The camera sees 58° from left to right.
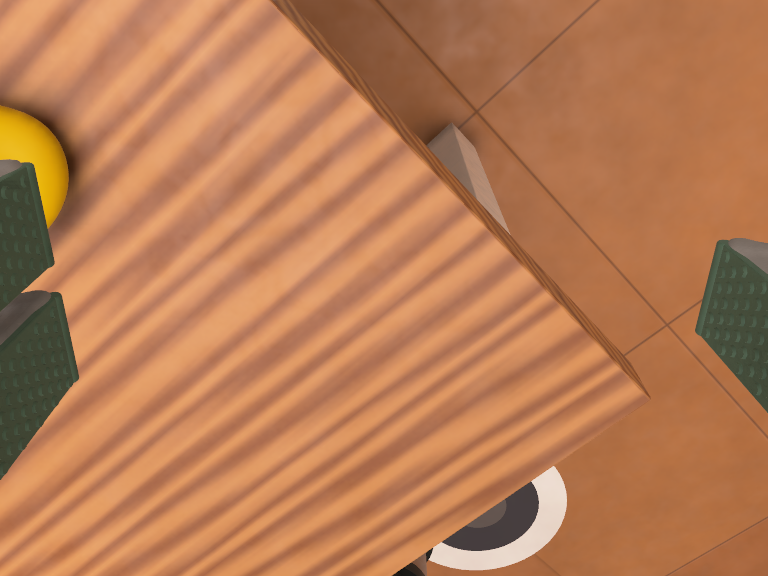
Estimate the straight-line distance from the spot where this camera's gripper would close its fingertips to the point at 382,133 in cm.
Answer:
25.1

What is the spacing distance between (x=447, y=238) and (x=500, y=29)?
754mm

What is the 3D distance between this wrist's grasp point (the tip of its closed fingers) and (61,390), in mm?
88

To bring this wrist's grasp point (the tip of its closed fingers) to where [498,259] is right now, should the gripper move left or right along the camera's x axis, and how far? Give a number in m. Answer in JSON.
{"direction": "right", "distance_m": 0.074}

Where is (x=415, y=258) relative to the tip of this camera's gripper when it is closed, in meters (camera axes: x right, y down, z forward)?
(0.020, -0.017, 0.268)

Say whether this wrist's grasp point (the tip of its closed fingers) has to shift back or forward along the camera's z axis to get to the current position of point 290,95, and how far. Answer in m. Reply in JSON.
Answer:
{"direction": "forward", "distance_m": 0.225}

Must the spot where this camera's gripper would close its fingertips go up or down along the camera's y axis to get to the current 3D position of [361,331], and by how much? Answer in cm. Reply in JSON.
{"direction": "down", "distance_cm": 3.1}

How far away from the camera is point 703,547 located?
153.9cm

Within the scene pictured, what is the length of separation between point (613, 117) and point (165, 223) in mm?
899

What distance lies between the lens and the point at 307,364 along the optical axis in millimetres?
480

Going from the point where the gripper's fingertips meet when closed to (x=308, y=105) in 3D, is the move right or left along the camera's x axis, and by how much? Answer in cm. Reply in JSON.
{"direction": "left", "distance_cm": 4.4}

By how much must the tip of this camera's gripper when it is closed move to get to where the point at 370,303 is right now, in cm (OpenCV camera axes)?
(-0.9, 1.2, 28.3)

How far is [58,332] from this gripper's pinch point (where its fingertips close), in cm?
8.4

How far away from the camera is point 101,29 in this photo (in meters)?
0.387

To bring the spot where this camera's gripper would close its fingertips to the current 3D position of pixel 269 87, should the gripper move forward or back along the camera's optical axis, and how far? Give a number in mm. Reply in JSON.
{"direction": "forward", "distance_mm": 223}

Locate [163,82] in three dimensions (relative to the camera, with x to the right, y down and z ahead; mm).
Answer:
(-128, -119, 399)

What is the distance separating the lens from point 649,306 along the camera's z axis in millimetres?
1282

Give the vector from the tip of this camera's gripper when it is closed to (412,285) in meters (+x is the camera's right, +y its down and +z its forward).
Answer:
(0.019, 0.000, 0.277)

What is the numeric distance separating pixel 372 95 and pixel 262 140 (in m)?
0.074

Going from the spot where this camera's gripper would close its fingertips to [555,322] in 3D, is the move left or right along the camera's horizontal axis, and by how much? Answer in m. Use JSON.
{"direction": "right", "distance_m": 0.115}
